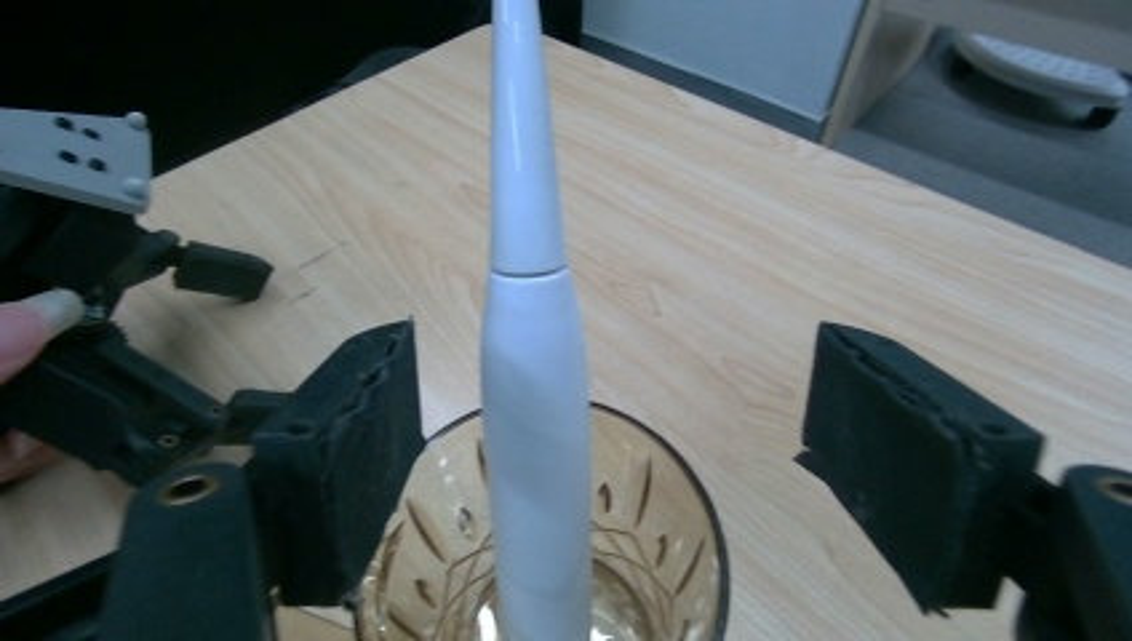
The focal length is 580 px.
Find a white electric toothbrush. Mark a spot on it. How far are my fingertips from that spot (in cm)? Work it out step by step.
Where the fingertips would meet: pixel (610, 364), depth: about 11.2 cm
White electric toothbrush: pixel (532, 348), depth: about 11.3 cm
Forward = object depth - fingertip depth = 11.3 - 11.2 = 0.1 cm
Right of the fingertips: about -1.5 cm
Down from the fingertips: about -0.3 cm
Total distance = sqrt(forward^2 + right^2 + down^2) = sqrt(0.1^2 + (-1.5)^2 + (-0.3)^2) = 1.5 cm
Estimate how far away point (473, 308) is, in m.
0.29
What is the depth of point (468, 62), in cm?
45.7
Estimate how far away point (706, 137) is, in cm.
38.3
